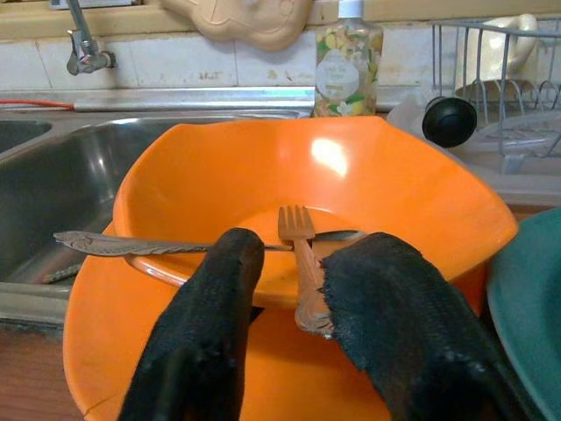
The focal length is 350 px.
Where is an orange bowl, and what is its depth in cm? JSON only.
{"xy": [205, 180], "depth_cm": 23.9}
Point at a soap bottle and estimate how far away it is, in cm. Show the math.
Position in the image: (349, 44)
Edges: (316, 57), (379, 59)
Apparent size = sqrt((379 - 316)**2 + (59 - 57)**2) = 63 px
Actual size ~ 7.6 cm
Depth = focal length * actual size / apparent size = 350 * 7.6 / 63 = 42.2 cm
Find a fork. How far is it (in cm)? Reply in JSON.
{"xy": [312, 319], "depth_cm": 10.5}
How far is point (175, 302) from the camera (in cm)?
7.2
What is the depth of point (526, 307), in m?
0.151
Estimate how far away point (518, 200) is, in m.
0.269
